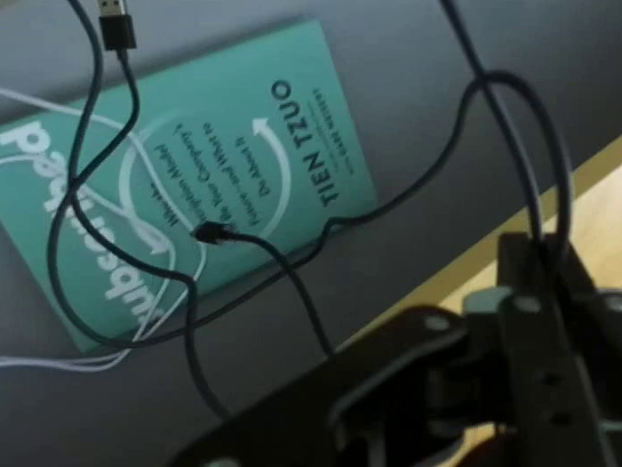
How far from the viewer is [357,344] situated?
114 mm

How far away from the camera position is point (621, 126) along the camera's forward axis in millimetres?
598

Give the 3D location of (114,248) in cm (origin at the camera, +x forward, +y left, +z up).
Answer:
(45.7, 12.8, -0.9)

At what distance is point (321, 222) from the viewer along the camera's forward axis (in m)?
0.503

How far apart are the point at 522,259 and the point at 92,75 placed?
36.6cm

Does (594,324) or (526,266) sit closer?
(594,324)

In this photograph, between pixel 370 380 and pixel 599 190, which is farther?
pixel 599 190

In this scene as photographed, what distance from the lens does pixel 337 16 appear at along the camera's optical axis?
474 millimetres

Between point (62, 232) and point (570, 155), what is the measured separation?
0.430 meters

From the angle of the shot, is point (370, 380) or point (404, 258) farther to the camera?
point (404, 258)

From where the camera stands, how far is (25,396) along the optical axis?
19.15 inches

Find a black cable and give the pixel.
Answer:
(466, 43)

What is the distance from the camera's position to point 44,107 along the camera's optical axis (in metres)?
0.433

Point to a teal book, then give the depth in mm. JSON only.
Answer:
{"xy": [328, 84], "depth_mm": 473}

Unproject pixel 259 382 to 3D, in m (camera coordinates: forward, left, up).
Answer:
(0.532, 0.038, -0.118)

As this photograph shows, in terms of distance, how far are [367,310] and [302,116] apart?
174mm

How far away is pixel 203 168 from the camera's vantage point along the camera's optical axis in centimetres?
46.3

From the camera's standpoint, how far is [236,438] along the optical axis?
9.5 cm

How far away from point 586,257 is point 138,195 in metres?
0.290
